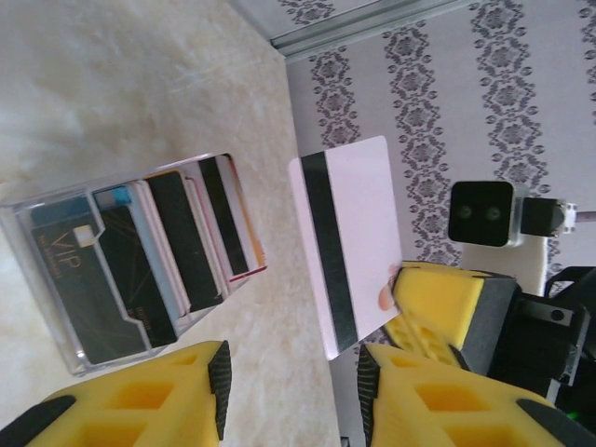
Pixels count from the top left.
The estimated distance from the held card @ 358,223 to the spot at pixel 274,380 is 0.35 m.
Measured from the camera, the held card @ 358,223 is 0.16 m away.
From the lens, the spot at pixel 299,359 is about 0.52 m away.
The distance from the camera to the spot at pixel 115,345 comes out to 0.21 m.
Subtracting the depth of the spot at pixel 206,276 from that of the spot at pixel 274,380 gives 0.21 m.
